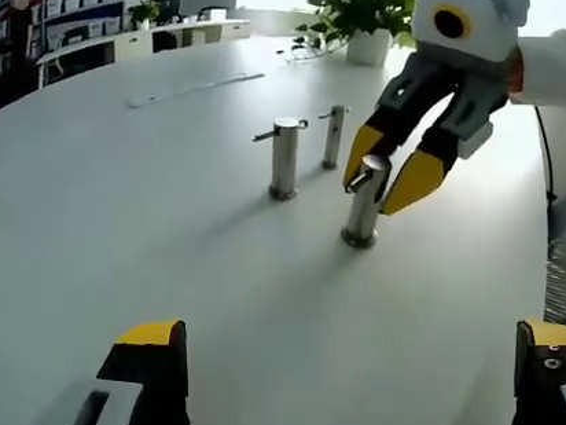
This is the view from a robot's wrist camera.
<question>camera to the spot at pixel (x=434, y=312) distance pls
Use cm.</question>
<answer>about 15.9 centimeters</answer>
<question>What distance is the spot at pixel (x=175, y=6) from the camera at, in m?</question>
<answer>about 2.860 meters</answer>
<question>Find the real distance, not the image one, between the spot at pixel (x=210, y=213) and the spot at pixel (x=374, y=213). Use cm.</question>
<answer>about 12.5 centimeters</answer>
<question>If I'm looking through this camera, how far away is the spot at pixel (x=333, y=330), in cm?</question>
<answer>about 15.4 centimeters</answer>
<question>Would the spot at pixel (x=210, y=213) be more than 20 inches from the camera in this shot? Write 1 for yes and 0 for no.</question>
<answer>0</answer>
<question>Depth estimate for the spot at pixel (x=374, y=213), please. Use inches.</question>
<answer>about 7.4 inches</answer>
